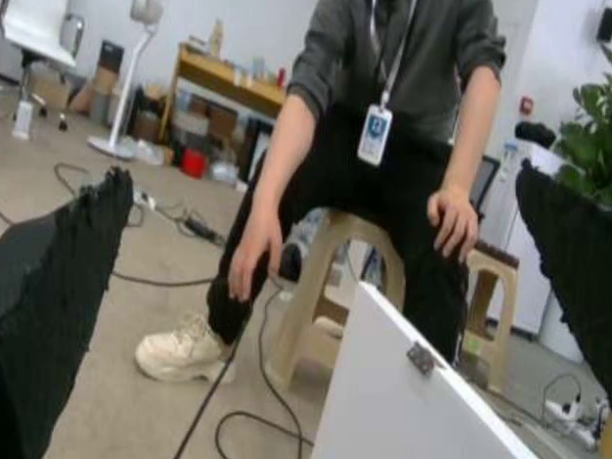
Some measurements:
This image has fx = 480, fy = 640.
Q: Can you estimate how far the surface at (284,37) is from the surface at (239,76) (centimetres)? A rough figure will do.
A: Around 119 centimetres.
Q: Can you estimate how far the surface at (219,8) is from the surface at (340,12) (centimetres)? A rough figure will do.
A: Around 403 centimetres.
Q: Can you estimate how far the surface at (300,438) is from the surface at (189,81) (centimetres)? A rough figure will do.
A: Around 388 centimetres.
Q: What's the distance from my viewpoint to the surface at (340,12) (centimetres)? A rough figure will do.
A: Around 121 centimetres.
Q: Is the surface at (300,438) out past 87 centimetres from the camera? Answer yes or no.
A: Yes.
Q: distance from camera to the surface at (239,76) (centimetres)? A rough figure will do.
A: Around 413 centimetres.
